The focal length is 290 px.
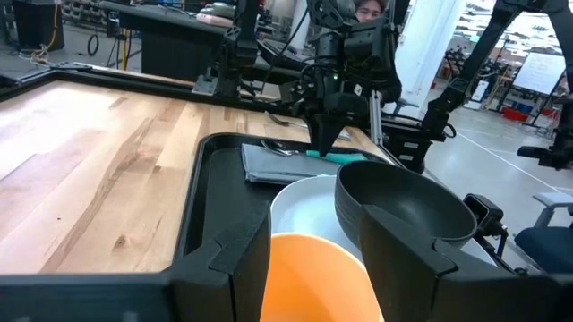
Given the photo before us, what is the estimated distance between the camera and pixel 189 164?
1.462ft

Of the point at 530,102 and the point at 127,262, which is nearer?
the point at 127,262

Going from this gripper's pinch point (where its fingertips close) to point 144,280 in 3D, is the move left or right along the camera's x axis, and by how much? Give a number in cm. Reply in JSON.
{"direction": "left", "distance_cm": 2.8}

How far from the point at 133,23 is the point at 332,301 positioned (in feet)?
3.72

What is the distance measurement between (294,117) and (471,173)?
301.0 centimetres

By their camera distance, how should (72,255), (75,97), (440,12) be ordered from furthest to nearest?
(440,12), (75,97), (72,255)

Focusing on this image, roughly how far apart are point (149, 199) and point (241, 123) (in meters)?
0.33

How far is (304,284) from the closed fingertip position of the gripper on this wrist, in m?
0.13

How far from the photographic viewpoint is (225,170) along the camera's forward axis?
45.2 cm

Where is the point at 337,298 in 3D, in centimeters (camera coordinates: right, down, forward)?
(3.5, 9.7, 20.7)

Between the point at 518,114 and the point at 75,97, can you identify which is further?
the point at 518,114

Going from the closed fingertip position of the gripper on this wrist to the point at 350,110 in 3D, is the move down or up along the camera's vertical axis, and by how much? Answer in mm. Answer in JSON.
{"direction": "up", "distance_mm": 103}

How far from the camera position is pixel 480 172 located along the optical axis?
3.12m

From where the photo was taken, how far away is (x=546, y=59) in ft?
13.46

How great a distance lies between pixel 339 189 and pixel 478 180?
10.657 ft

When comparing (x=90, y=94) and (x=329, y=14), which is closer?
(x=329, y=14)

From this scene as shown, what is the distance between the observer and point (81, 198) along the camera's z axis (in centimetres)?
32.8

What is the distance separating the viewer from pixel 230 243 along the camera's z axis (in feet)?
0.24

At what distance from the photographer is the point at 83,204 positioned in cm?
32.0

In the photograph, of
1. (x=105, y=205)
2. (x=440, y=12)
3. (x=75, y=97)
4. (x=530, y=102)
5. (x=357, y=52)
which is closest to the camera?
(x=105, y=205)

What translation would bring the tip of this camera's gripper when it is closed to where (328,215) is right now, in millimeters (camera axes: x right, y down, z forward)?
(41, 48, 270)

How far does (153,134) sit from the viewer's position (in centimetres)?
50.8

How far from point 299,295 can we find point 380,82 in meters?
0.35

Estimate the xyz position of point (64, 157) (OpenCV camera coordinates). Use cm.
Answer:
(-30.3, -0.8, 38.9)

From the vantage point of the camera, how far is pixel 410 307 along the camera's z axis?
6.9 cm

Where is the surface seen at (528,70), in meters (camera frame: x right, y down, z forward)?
(3.548, -1.387, 4.242)

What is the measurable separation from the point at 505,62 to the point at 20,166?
566.0 cm
